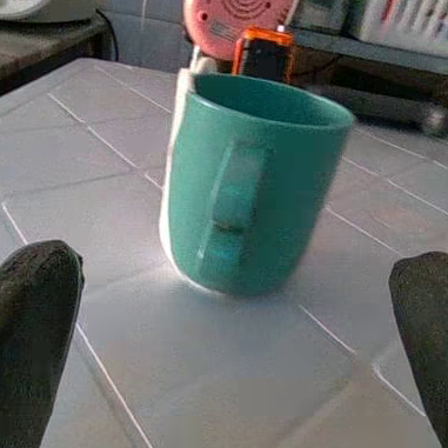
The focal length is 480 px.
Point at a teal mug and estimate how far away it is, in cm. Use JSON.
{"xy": [256, 146], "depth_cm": 18.5}
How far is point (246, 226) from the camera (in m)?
0.183
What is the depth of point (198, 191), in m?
0.207
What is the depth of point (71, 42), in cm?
76.7
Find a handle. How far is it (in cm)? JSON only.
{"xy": [241, 171], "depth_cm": 18.8}
